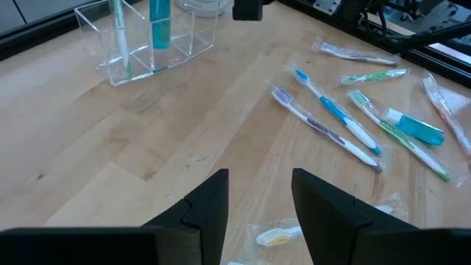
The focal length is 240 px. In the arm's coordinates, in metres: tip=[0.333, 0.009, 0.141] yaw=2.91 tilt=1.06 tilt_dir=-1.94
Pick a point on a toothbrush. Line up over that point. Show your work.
Toothbrush: at (283, 98)
Where the gripper would land: (211, 252)
Gap right in the picture ~ 0.092 m
Gap up in the picture ~ 0.218 m
Picture right, in the arm's axes = (cos(yaw), sin(yaw)) = (cos(2.91), sin(2.91)) = (-0.973, 0.230)
Picture up, in the arm's axes = (-sin(yaw), cos(yaw)) = (-0.230, -0.973)
Move = gap right * picture right + gap up * picture up = 0.092 * (-0.973, 0.230) + 0.218 * (-0.230, -0.973) = (-0.140, -0.191) m
Target = tip + move = (0.333, 0.009) + (-0.140, -0.191) = (0.193, -0.182) m
Length of the move = sqrt((-0.140)**2 + (-0.191)**2) = 0.237 m
Lined up before the move (within 0.02 m)? 0.237 >= 0.02, so no
